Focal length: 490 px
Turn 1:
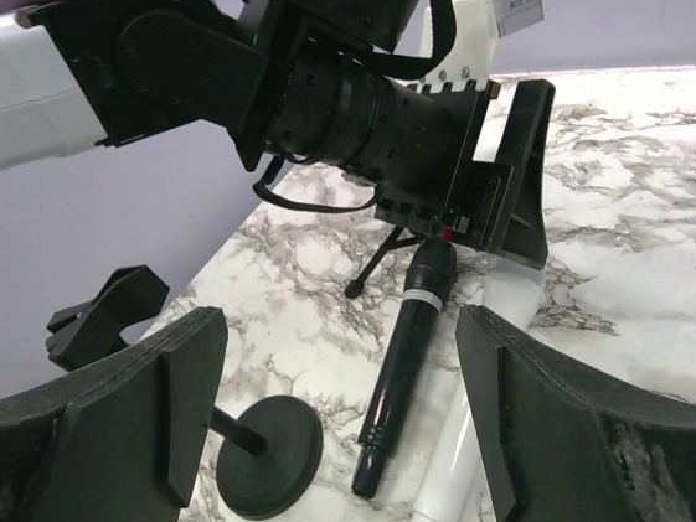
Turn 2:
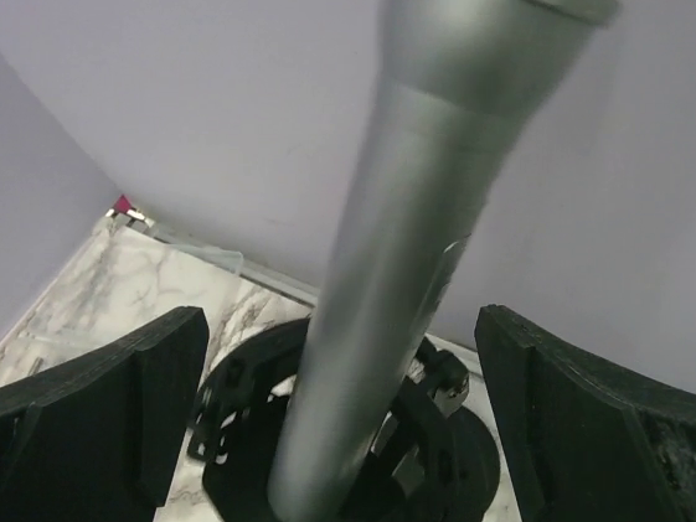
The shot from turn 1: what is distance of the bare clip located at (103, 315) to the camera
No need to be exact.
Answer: The camera is separated from the bare clip located at (103, 315) by 313 mm.
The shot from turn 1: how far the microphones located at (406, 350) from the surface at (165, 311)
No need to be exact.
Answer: The distance of the microphones located at (406, 350) from the surface at (165, 311) is about 425 mm.
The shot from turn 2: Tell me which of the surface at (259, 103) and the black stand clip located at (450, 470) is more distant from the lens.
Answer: Depth comparison of the surface at (259, 103) and the black stand clip located at (450, 470): the farther is the surface at (259, 103).
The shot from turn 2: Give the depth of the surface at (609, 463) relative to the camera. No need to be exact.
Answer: From where the picture was taken, the surface at (609, 463) is about 71 mm away.
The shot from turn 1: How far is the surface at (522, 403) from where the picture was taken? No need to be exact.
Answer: The depth at the surface at (522, 403) is 92 mm.
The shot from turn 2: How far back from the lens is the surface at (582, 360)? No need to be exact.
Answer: Looking through the camera, the surface at (582, 360) is about 96 mm away.
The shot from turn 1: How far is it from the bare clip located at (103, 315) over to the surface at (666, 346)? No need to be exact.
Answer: The Euclidean distance from the bare clip located at (103, 315) to the surface at (666, 346) measures 385 mm.
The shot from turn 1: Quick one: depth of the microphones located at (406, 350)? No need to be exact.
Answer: The microphones located at (406, 350) have a depth from the camera of 411 mm.
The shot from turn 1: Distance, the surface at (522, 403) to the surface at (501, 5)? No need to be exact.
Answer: A straight line from the surface at (522, 403) to the surface at (501, 5) would be 248 mm long.
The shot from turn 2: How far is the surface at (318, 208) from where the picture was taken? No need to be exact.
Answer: The surface at (318, 208) lies at roughly 429 mm from the camera.
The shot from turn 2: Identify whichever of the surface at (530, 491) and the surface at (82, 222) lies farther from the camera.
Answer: Out of the surface at (530, 491) and the surface at (82, 222), the one further from the camera is the surface at (82, 222).
